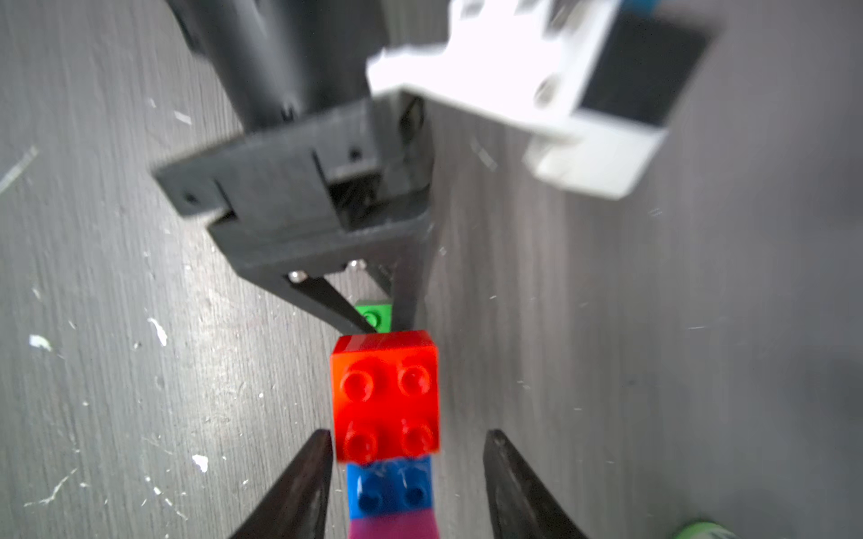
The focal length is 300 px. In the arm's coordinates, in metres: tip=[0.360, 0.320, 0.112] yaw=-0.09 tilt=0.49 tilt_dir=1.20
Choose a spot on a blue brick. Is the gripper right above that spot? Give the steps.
Blue brick: pixel (388, 485)
Spot straight below the gripper: (420, 444)
Offset right in the picture ≈ -0.010 m
Offset up in the picture ≈ -0.018 m
Picture right, in the arm's axes = (cos(yaw), sin(yaw)) = (cos(-0.09), sin(-0.09)) = (0.996, -0.090)
Picture up, in the arm's axes = (-sin(yaw), cos(yaw)) = (0.090, 0.996)
Move = offset right * picture right + offset up * picture up = -0.010 * (0.996, -0.090) + (-0.018) * (0.090, 0.996) = (-0.012, -0.017) m
Goal = tip + move = (0.360, 0.320) + (-0.012, -0.017) = (0.348, 0.303) m
Length of the move = sqrt((-0.012)^2 + (-0.017)^2) = 0.021 m
Lined up (within 0.02 m)? 0.021 >= 0.02, so no
